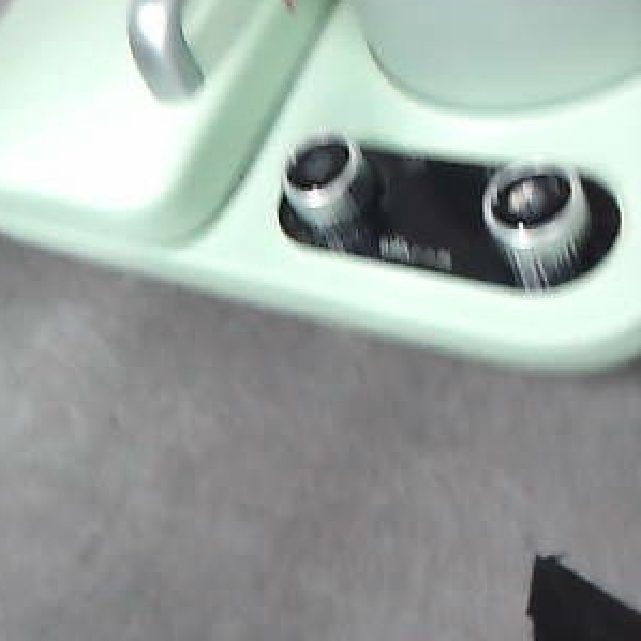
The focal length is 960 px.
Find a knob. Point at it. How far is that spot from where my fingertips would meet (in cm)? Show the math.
Where the fingertips would meet: at (254, 595), depth ≈ 12.3 cm
Knob: at (537, 211), depth ≈ 32.4 cm
Ahead = object depth − fingertip depth = 32.4 − 12.3 = 20.1 cm
Right of the fingertips ≈ 9.6 cm
Down from the fingertips ≈ -8.1 cm
Distance = √(ahead² + right² + down²) = √(20.1² + 9.6² + (-8.1)²) = 23.7 cm
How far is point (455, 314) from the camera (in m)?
0.34
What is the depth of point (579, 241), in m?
0.33
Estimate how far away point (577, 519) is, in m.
0.34
